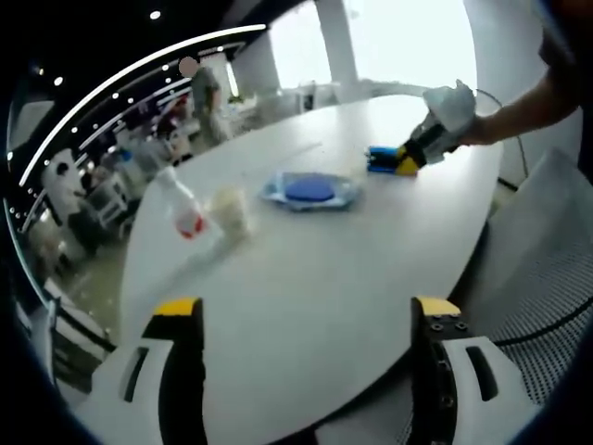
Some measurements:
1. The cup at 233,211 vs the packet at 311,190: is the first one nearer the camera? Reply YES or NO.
YES
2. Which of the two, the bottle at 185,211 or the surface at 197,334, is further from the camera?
bottle at 185,211
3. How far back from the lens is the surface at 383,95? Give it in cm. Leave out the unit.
211.3
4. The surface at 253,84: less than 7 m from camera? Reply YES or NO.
YES
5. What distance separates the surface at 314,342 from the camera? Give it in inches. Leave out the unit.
7.8
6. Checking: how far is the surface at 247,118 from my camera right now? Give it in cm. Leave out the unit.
283.2
